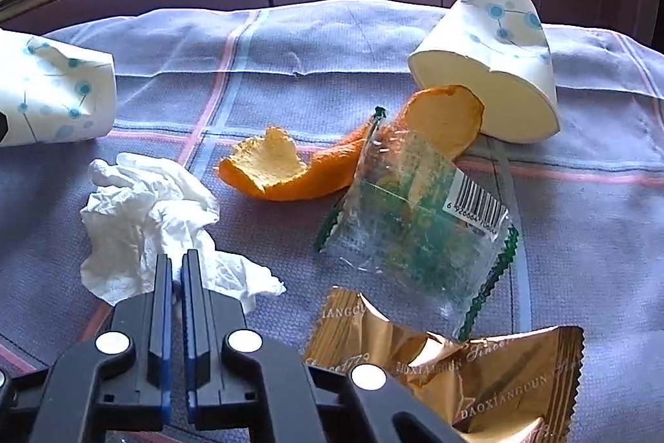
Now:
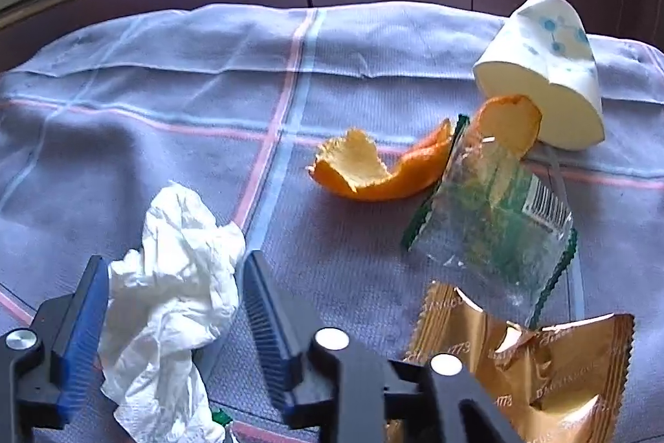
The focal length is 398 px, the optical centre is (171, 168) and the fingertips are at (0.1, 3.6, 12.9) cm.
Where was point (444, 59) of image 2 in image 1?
[385, 53]
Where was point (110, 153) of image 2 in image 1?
[43, 157]
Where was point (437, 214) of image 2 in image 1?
[349, 214]
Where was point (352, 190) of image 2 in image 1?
[260, 190]
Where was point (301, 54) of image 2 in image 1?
[234, 55]
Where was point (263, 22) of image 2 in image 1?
[203, 24]
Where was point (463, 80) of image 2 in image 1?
[402, 74]
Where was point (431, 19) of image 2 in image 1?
[376, 14]
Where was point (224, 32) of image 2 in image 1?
[163, 35]
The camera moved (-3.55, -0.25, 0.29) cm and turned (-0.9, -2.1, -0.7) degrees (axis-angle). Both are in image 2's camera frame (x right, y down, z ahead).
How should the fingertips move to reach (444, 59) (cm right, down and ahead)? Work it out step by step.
In image 1: (385, 53)
Lens distortion: too large to triangulate
Estimated depth ≈ 20.8 cm
Right of the camera ≈ 17.8 cm
Down from the camera ≈ -7.1 cm
From the fingertips = (right, down, depth) − fingertips = (17.8, -7.1, 20.8) − (0.1, 3.6, 12.9) = (17.7, -10.7, 7.9) cm
Would the fingertips close on that exact spot? no
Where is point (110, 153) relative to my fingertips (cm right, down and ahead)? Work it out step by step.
In image 1: (43, 157)
Lens distortion: too large to triangulate
Estimated depth ≈ 24.8 cm
Right of the camera = (x − centre x) × depth / focal length = (110 − 171) × 24.8 / 398 = -3.8 cm
Down from the camera = (y − centre y) × depth / focal length = (153 − 168) × 24.8 / 398 = -0.9 cm
From the fingertips = (right, down, depth) − fingertips = (-3.8, -0.9, 24.8) − (0.1, 3.6, 12.9) = (-3.9, -4.5, 11.9) cm
Would the fingertips close on that exact spot? no
